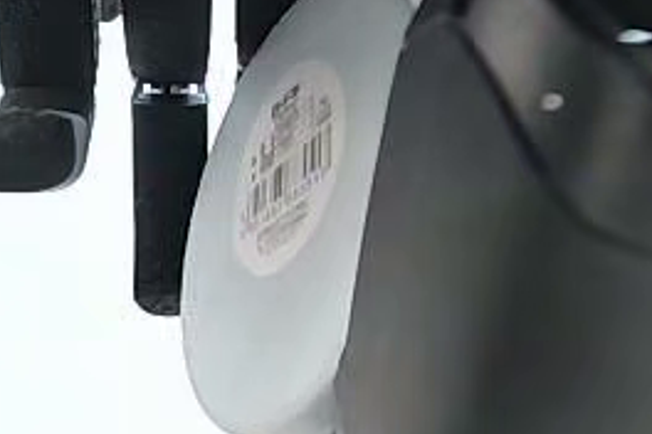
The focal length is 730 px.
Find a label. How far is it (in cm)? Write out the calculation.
Position in the image: (300, 129)
Edges: (267, 274), (309, 64)
Apparent size = √((309 - 267)² + (274 - 64)²) = 214 px
Actual size ≈ 2.8 cm
Distance from the camera = focal length × actual size / apparent size = 730 × 2.8 / 214 = 9.6 cm
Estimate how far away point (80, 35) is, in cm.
13.3
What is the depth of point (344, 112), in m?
0.084
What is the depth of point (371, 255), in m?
0.065
